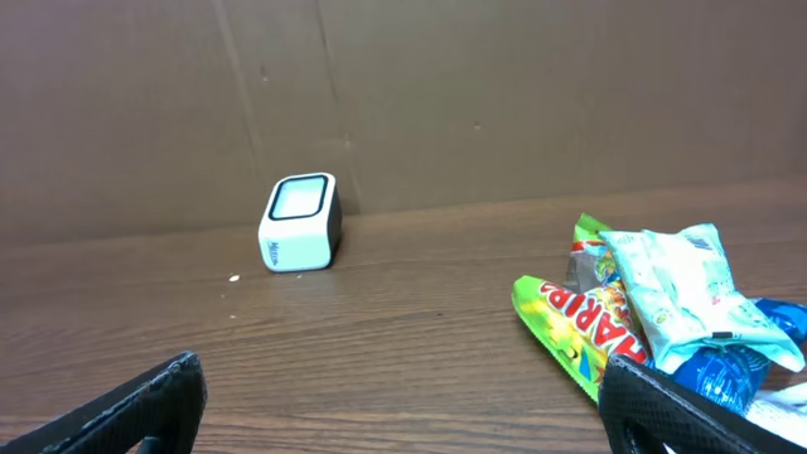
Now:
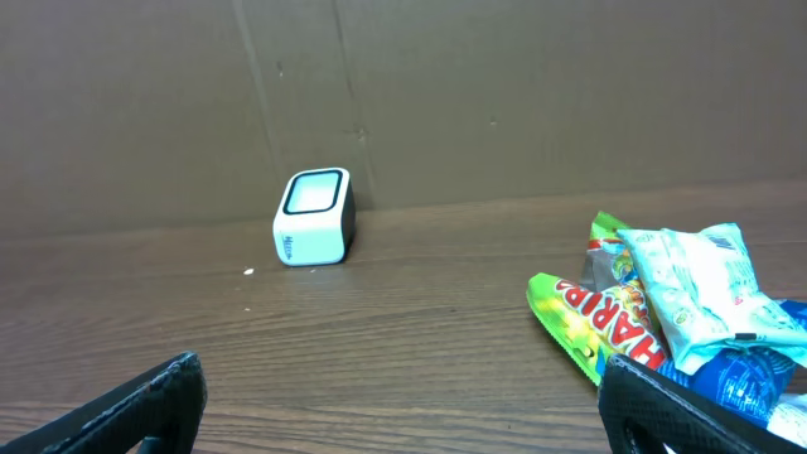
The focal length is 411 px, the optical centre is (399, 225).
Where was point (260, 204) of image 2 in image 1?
[244, 211]
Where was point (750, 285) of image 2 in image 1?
[727, 285]
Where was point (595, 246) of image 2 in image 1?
[579, 248]
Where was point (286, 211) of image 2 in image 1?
[272, 216]
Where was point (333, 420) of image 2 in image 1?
[319, 427]
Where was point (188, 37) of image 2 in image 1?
[170, 42]
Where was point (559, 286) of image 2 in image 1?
[543, 289]
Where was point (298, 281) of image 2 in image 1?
[284, 288]
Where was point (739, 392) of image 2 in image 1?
[716, 390]
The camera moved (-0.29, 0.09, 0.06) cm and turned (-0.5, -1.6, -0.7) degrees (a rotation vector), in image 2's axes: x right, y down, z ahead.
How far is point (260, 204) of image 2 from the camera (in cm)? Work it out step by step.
In image 1: (244, 211)
Lens distortion: small
Corrected for the turn = (244, 211) rotated by (0.5, 1.6, 0.7) degrees = (257, 206)
Disparity in x = 257 - 260 = -3 px, too small to triangulate
Depth ≈ 68.7 cm
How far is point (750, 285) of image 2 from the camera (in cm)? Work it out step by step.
In image 1: (727, 285)
Lens distortion: small
Corrected for the turn = (727, 285) rotated by (0.5, 1.6, 0.7) degrees = (745, 287)
Disparity in x = 745 - 750 = -5 px, too small to triangulate
Depth ≈ 24.9 cm
